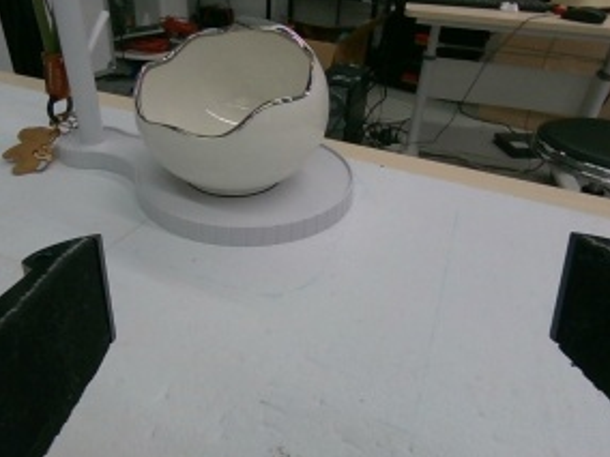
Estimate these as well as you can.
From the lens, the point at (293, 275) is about 28.3 cm away.
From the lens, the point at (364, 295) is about 27.3 cm away.
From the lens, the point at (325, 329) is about 24.8 cm away.
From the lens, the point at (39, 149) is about 37.6 cm away.
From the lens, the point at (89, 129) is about 38.3 cm away.
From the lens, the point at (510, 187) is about 41.1 cm away.
